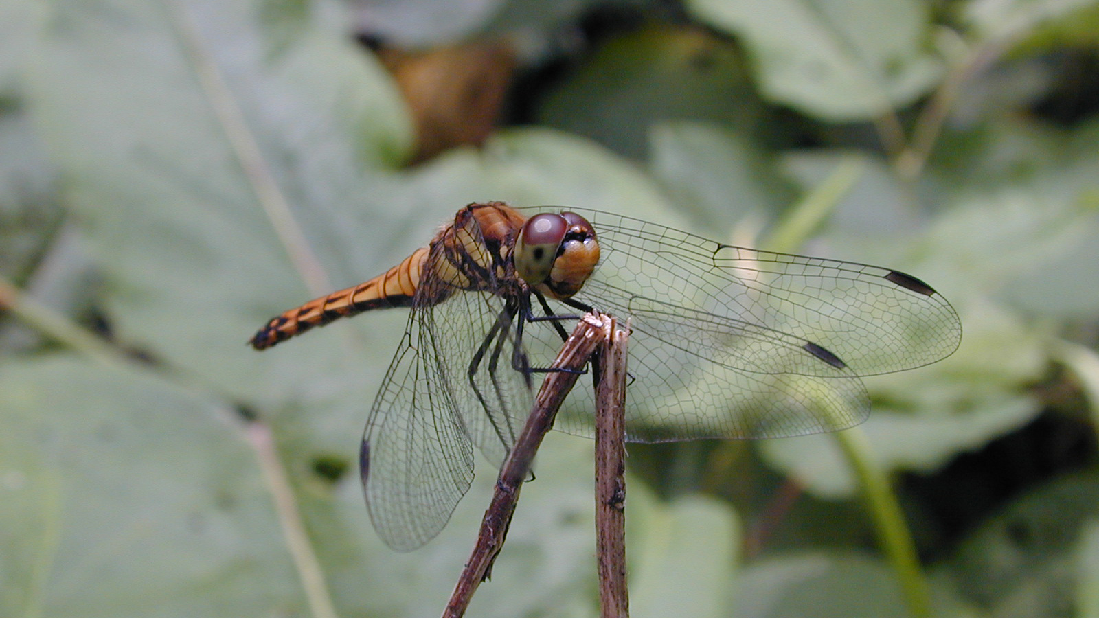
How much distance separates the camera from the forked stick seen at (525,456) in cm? 7.6
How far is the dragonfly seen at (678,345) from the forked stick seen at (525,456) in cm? 2.2
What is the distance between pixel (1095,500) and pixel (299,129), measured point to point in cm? 8.9
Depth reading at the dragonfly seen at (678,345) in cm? 9.4
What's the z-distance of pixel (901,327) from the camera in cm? 9.1
